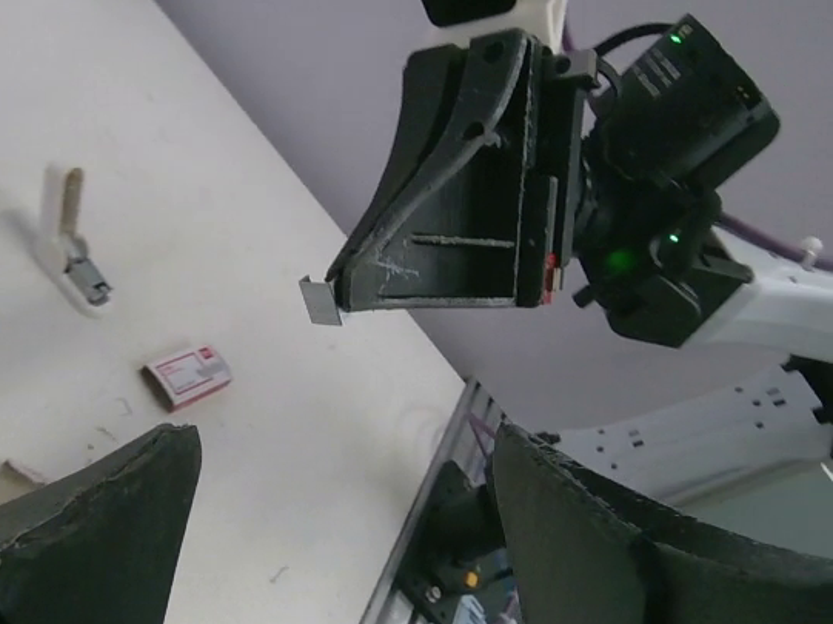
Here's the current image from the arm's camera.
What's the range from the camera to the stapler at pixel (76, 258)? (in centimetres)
43.0 centimetres

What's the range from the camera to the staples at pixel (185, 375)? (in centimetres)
45.4 centimetres

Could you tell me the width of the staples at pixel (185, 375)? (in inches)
1.6 inches

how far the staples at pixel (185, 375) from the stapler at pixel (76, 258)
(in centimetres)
11.4 centimetres

